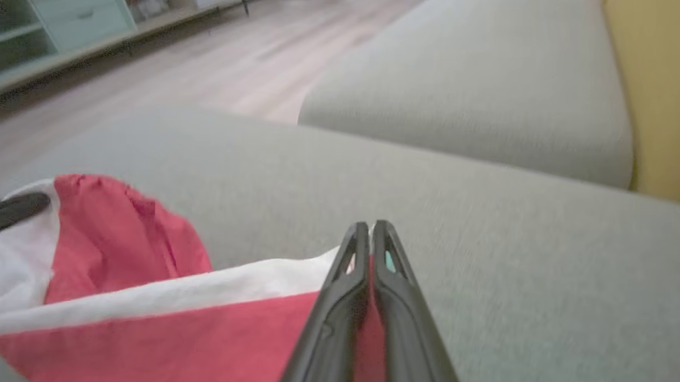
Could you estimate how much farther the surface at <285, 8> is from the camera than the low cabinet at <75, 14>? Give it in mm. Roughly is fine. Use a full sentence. The extra depth of the surface at <285, 8> over the low cabinet at <75, 14> is 1050 millimeters.
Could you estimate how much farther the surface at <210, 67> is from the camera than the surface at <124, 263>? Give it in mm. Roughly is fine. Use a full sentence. The extra depth of the surface at <210, 67> over the surface at <124, 263> is 1682 millimeters.
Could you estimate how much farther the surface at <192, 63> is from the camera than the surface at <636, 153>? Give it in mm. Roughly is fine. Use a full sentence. The extra depth of the surface at <192, 63> over the surface at <636, 153> is 1501 millimeters.
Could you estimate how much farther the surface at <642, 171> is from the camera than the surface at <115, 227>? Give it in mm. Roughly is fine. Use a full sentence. The extra depth of the surface at <642, 171> over the surface at <115, 227> is 219 millimeters.
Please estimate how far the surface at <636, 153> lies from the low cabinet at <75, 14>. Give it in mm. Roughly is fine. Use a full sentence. Measured point to point, the surface at <636, 153> and the low cabinet at <75, 14> are 2419 millimeters apart.
